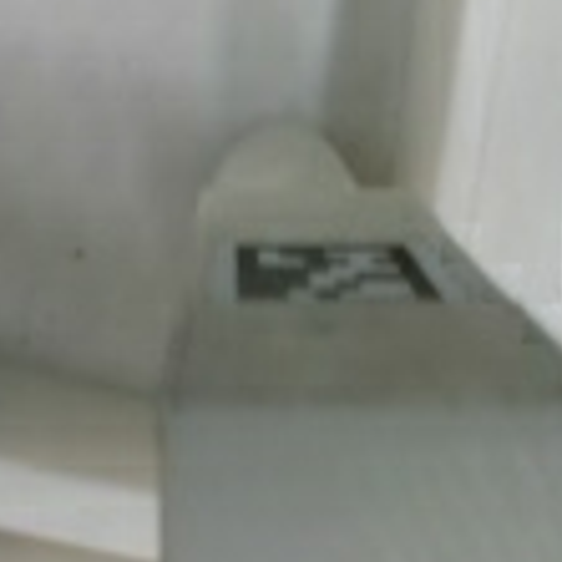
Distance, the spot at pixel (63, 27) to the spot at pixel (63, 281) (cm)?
I'd say 2.6 cm.
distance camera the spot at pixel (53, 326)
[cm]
14.8 cm.
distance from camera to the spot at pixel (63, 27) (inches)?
I'd say 5.5 in.
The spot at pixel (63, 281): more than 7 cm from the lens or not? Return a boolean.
true
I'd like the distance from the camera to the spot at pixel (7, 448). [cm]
Close to 12.9 cm.
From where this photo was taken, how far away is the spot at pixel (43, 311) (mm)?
The camera is 148 mm from the spot at pixel (43, 311).
